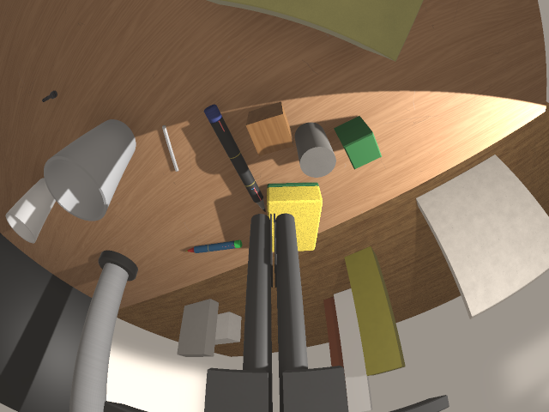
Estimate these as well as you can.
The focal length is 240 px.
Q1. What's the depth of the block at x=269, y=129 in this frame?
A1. roughly 0.195 metres

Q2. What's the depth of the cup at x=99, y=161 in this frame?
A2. roughly 0.161 metres

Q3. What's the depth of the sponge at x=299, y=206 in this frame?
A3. roughly 0.259 metres

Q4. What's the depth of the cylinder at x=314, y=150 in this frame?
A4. roughly 0.190 metres

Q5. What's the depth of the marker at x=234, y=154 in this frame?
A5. roughly 0.234 metres

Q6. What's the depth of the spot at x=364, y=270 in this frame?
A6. roughly 1.665 metres

